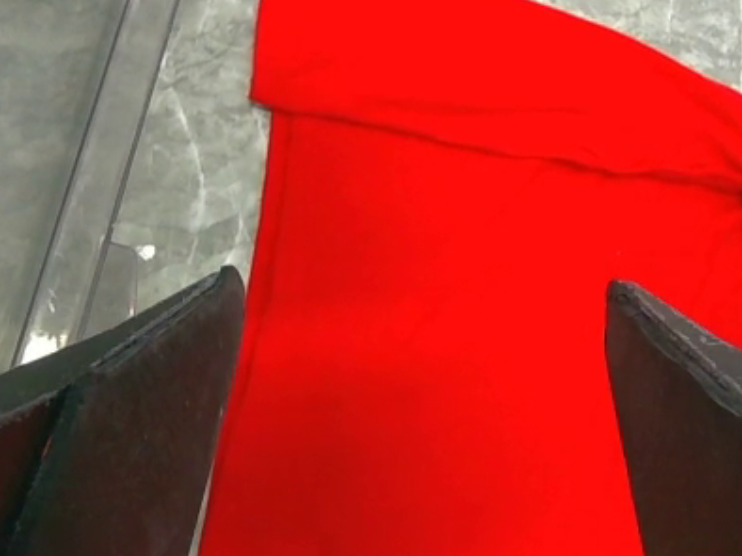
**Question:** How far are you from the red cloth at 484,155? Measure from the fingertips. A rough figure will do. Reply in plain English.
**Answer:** Straight-line range from the fingertips to the red cloth at 484,155: 0.26 m.

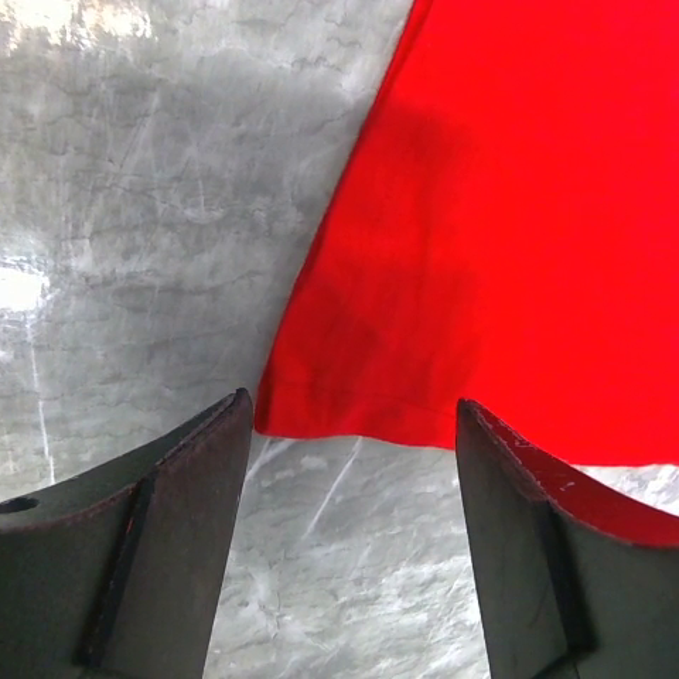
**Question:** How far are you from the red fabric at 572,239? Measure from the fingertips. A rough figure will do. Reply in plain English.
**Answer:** Straight-line range from the fingertips to the red fabric at 572,239: 0.09 m.

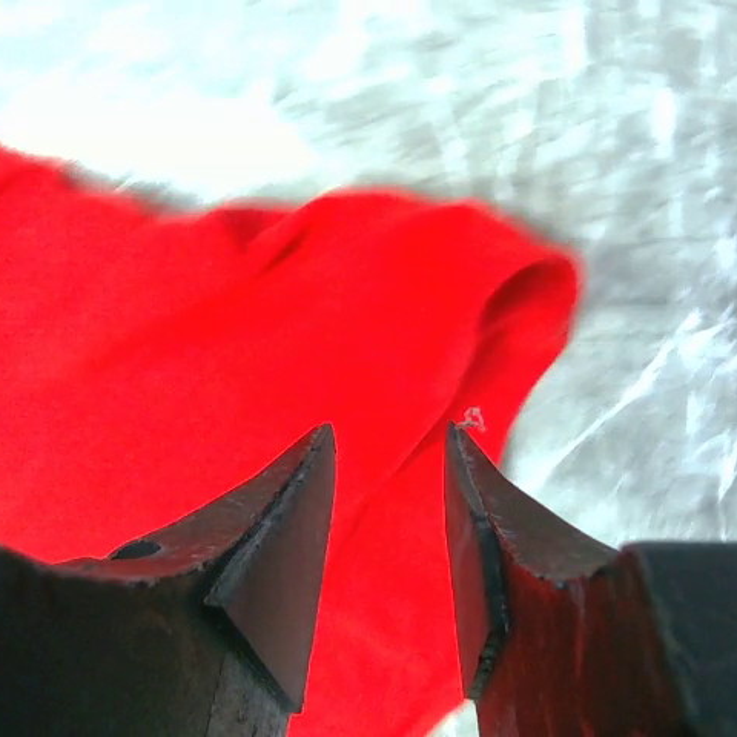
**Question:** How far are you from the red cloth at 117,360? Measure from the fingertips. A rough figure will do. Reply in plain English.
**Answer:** Straight-line range from the fingertips to the red cloth at 117,360: 0.14 m.

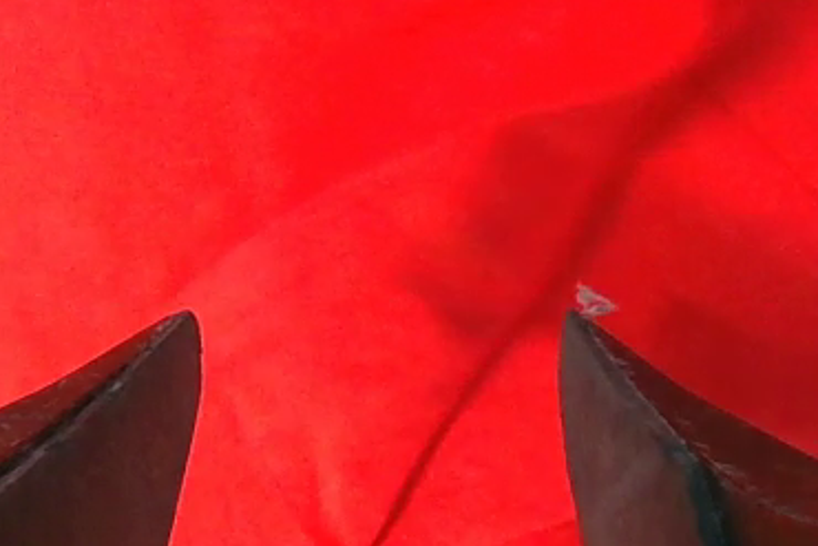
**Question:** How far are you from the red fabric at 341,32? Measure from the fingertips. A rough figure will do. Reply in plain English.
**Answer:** Straight-line range from the fingertips to the red fabric at 341,32: 0.06 m.

